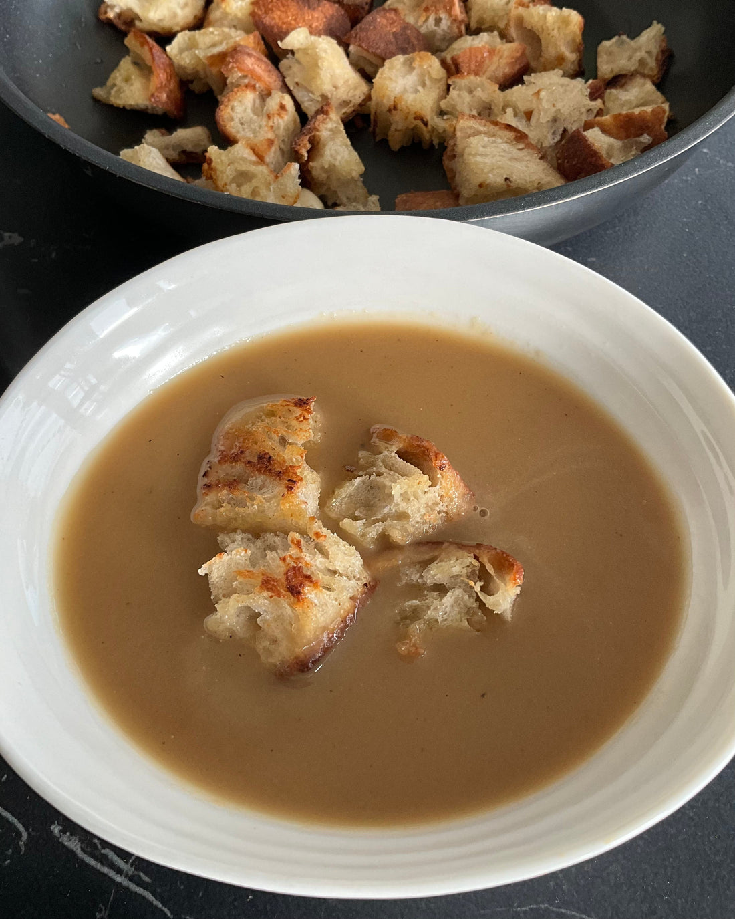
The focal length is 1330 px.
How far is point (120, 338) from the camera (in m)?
0.348
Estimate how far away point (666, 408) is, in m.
0.340
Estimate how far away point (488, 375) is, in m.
0.363
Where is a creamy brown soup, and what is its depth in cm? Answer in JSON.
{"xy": [367, 686], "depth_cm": 31.2}
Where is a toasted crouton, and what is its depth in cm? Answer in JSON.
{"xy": [286, 595], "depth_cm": 31.5}
